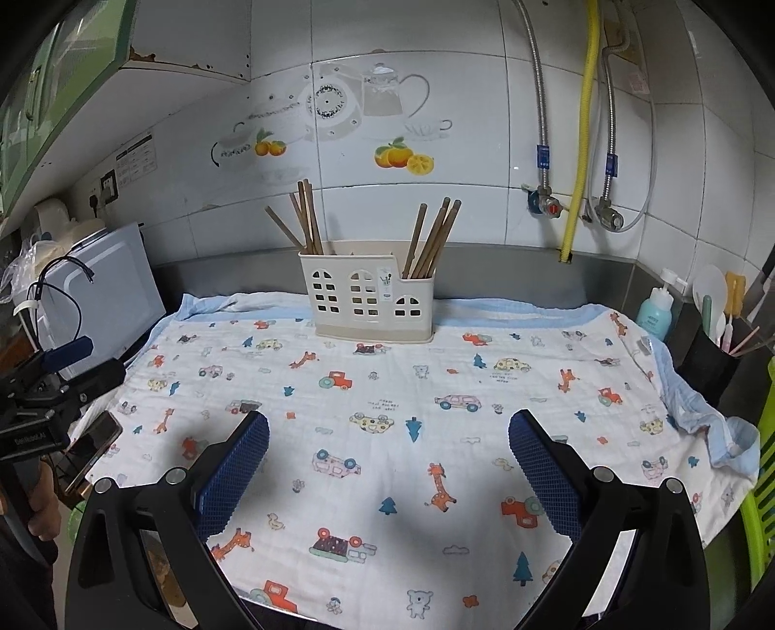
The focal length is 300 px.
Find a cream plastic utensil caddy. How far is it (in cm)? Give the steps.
Position in the image: (359, 294)
Edge pixels: (307, 290), (433, 292)
Apparent size = √((433 − 307)² + (292 − 290)²) = 126 px
Physical size ≈ 19.0 cm
Distance from the camera = focal length × physical size ÷ apparent size = 300 × 19.0 ÷ 126 = 45.2 cm
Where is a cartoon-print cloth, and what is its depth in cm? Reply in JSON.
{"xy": [388, 506], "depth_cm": 24.5}
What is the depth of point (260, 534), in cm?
21.4
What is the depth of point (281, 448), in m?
0.30
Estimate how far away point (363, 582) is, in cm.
18.0
